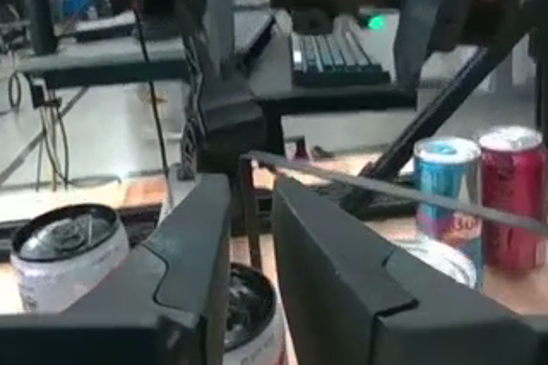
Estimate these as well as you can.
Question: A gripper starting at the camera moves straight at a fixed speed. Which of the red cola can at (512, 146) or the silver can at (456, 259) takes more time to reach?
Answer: The red cola can.

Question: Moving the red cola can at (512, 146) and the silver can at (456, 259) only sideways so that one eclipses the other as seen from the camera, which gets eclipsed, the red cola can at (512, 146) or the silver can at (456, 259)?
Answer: The red cola can.

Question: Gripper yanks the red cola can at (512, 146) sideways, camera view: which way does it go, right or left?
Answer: Left.

